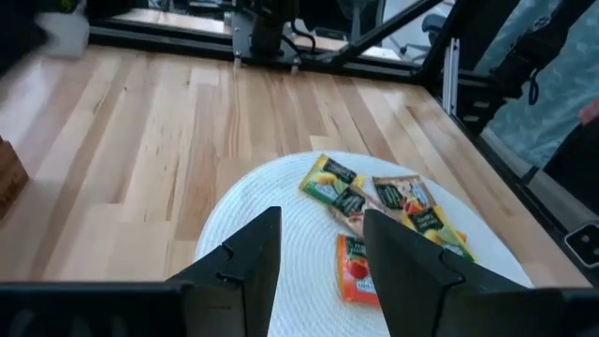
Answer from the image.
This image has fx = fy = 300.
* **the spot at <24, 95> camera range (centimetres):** 37.7
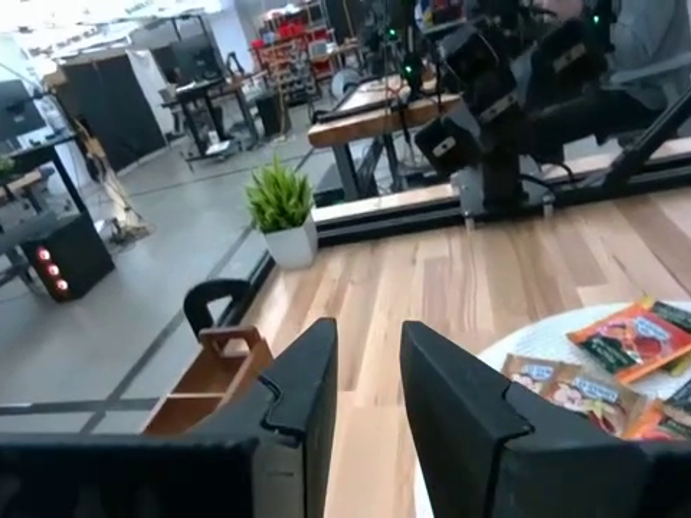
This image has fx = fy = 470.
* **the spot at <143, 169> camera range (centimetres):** 607.7
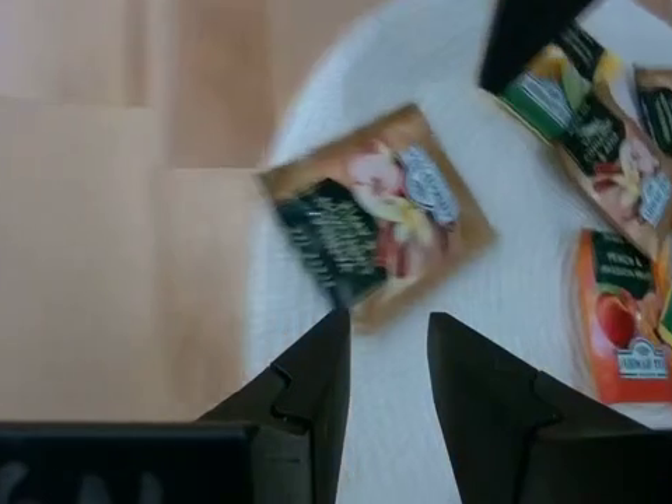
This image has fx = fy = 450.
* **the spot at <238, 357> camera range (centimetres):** 14.9
